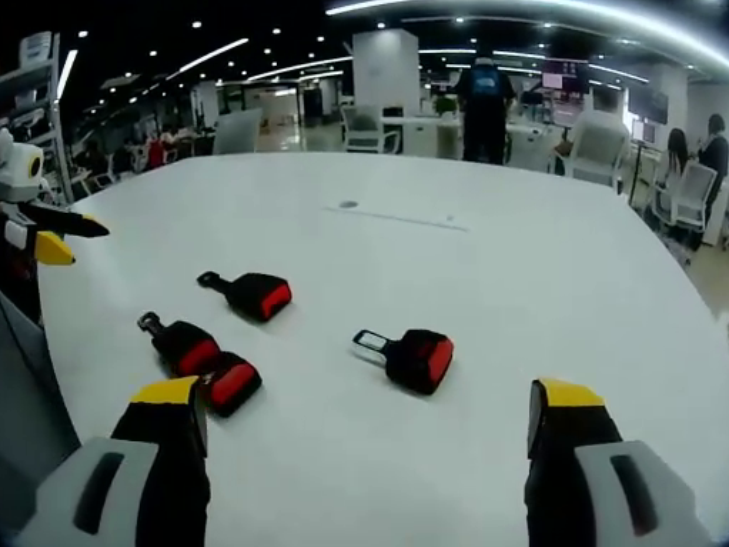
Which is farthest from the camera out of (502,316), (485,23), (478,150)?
(485,23)

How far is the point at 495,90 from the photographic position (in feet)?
7.070

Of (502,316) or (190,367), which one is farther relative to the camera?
(502,316)

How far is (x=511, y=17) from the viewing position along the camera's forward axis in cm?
315.9

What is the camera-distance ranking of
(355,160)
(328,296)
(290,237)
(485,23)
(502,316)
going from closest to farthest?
(502,316)
(328,296)
(290,237)
(355,160)
(485,23)

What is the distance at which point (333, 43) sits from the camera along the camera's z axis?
4855mm

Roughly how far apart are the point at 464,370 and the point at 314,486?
0.160 m

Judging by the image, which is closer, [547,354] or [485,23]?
[547,354]

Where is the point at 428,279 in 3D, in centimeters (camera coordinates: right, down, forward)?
(8.3, 0.8, 38.7)

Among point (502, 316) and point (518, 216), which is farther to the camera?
point (518, 216)

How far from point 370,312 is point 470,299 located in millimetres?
120

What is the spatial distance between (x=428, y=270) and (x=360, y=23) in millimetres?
5921

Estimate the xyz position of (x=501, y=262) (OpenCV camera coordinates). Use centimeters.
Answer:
(20.2, -1.4, 41.4)

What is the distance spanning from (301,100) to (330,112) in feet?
2.383

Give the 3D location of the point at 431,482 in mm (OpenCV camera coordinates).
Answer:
(46, 142, 166)

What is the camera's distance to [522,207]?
0.625m

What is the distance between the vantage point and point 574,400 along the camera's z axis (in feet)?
0.252

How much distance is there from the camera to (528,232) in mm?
503

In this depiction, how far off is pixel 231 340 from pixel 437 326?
218 millimetres

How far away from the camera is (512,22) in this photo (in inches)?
128.75

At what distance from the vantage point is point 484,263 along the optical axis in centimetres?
41.3

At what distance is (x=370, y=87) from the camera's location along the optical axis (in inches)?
180.39

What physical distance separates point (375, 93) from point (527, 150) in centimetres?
313.9
